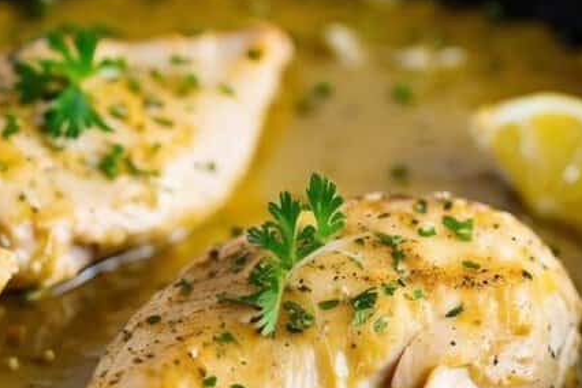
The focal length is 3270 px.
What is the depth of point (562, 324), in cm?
85.9
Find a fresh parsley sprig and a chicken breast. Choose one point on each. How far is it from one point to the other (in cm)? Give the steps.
Fresh parsley sprig: pixel (290, 249), depth ~ 84.3 cm
Chicken breast: pixel (328, 361), depth ~ 83.3 cm
Difference across the image ~ 2.9 cm
Depth difference = 84.3 - 83.3 = 1.0 cm
Straight-line distance = sqrt(difference across the image**2 + depth difference**2) = sqrt(2.9**2 + 1.0**2) = 3.1 cm
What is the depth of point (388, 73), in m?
1.017
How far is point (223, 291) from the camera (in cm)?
85.7
